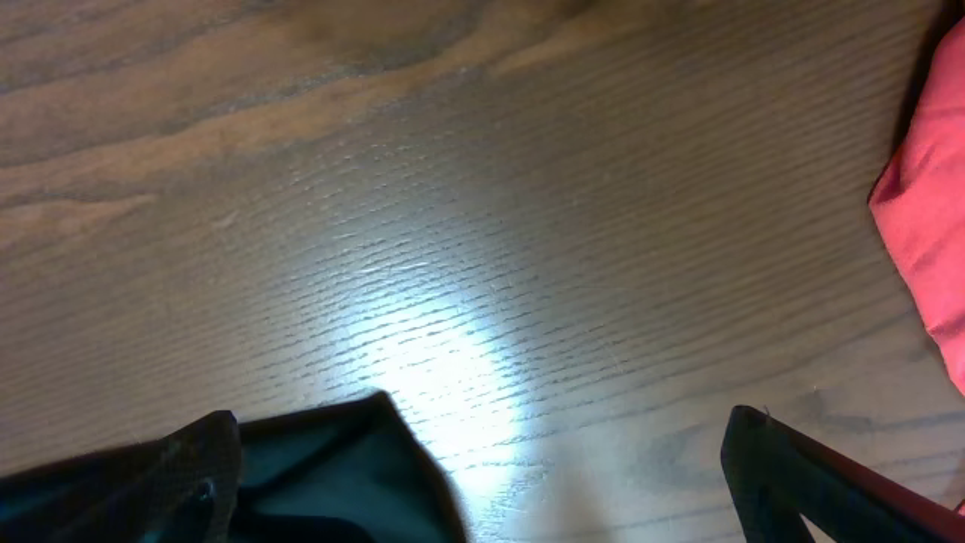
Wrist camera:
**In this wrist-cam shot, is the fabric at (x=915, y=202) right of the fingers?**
Yes.

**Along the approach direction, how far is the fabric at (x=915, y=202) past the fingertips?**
4.7 in.

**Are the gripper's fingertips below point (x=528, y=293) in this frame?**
Yes.

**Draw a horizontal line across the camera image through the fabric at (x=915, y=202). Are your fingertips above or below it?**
Below.

